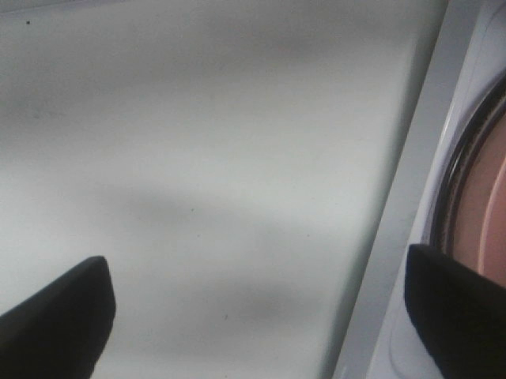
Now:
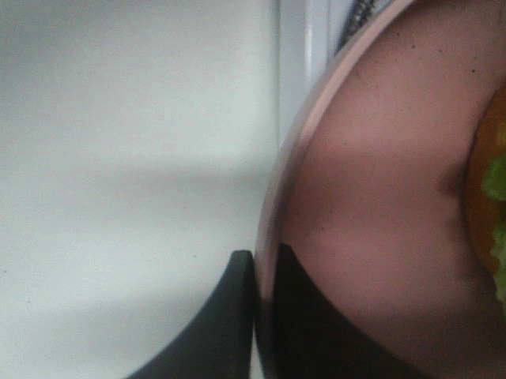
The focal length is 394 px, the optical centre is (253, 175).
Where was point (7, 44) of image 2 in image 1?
[246, 54]
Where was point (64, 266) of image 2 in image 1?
[231, 214]
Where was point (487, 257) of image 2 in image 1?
out of view
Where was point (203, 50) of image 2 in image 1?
[360, 92]
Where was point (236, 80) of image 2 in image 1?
[375, 117]
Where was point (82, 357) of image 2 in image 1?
[221, 283]
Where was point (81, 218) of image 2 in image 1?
[252, 183]
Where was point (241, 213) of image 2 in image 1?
[351, 211]
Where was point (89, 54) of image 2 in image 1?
[292, 75]
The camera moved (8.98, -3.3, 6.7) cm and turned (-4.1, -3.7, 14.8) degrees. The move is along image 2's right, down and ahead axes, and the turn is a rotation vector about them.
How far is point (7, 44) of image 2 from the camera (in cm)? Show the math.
In image 1: (246, 54)
Lens distortion: small
Without the rotation = (246, 54) rotated by (4.1, 3.7, -14.8) degrees = (236, 26)
Disparity in x = 236 - 7 = 229 px
Pixels from centre = 236 - 253 = -17 px
Depth = (focal length * move right - pixels from centre * move ahead) / disparity = (394 * 8.98 - (-17) * 6.7) / 229 = (3538.12 - (-113.9)) / 229 = 3652.02 / 229 = 15.9 cm
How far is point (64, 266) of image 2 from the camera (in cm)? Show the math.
In image 1: (231, 214)
Lens distortion: small
Without the rotation = (231, 214) rotated by (4.1, 3.7, -14.8) degrees = (263, 187)
Disparity in x = 263 - 64 = 199 px
Pixels from centre = 263 - 253 = 10 px
Depth = (focal length * move right - pixels from centre * move ahead) / disparity = (394 * 8.98 - 10 * 6.7) / 199 = (3538.12 - 67) / 199 = 3471.12 / 199 = 17.4 cm
